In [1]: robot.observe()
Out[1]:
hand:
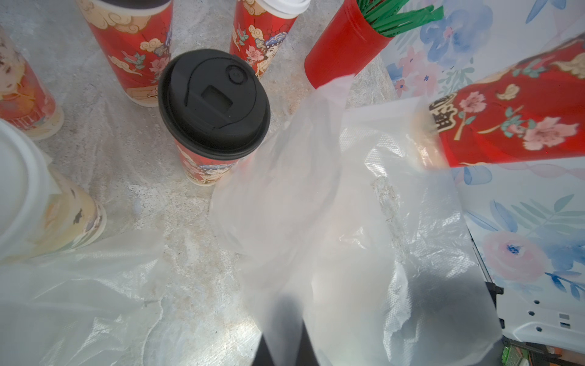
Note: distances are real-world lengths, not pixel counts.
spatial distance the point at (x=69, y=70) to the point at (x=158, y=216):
20.9 cm.
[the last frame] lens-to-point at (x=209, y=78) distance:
15.6 cm.
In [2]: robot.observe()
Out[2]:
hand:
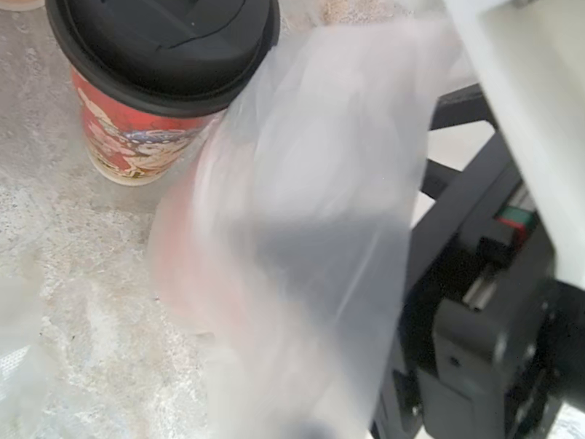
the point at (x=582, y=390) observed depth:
11.0 cm.
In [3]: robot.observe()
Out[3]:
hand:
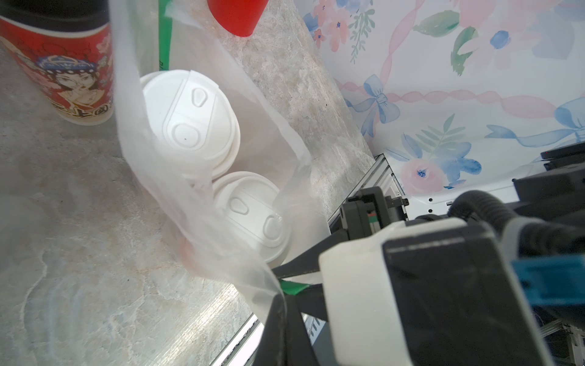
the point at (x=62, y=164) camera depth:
24.1 cm.
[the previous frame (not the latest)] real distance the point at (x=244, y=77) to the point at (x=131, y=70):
4.1 cm.
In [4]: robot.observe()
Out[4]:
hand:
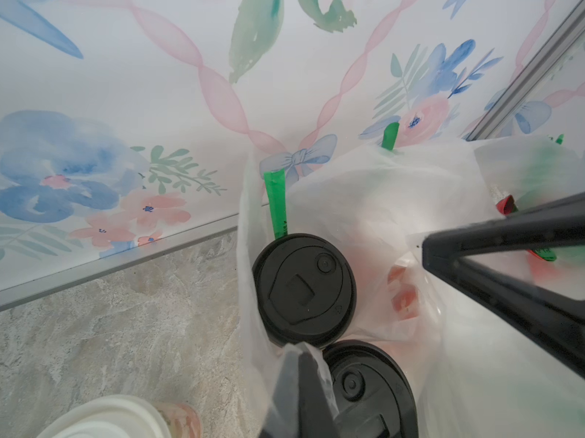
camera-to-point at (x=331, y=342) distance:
17.5 cm.
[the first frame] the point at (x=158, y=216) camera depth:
27.7 cm.
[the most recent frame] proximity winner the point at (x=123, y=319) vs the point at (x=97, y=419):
The point at (x=97, y=419).
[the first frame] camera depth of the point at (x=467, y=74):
50.3 cm.
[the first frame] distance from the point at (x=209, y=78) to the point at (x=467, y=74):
63.5 cm.
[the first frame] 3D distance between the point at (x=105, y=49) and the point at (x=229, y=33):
22.7 cm.
